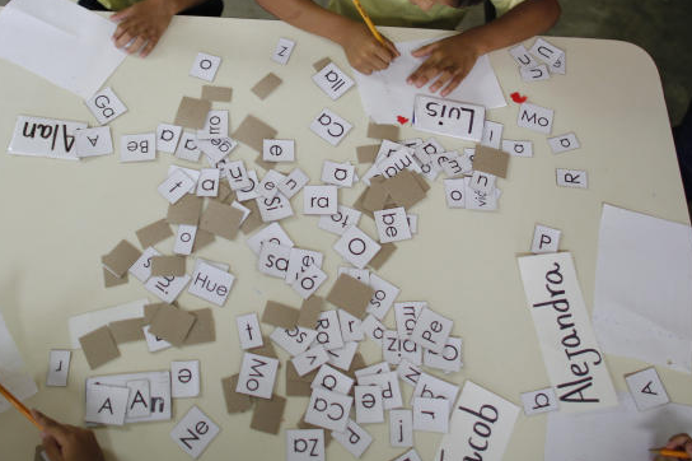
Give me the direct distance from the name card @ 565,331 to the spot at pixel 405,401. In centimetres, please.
23.4 cm

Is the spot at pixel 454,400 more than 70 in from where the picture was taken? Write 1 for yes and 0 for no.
0

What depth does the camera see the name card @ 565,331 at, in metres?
1.108 m

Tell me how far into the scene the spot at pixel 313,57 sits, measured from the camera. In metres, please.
1.310 m

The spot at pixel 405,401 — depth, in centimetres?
105.6 cm

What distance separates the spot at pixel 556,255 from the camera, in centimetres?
115.7 cm

